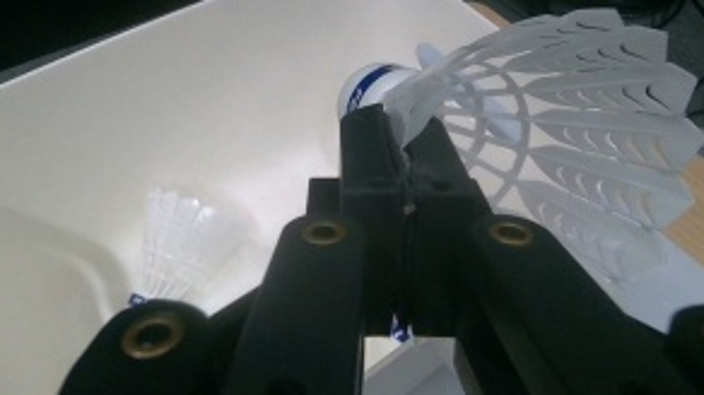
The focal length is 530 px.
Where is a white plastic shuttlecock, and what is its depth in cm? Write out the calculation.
Pixel: (191, 237)
Edges: (146, 245), (226, 259)
Span in the image = √((226 − 146)² + (259 − 245)²) = 81 px
True span ≈ 4.8 cm
Distance from the camera = focal length × true span ÷ span in the image = 530 × 4.8 ÷ 81 = 31.4 cm
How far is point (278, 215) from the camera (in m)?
0.35
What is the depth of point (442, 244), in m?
0.08
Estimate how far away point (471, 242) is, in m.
0.07
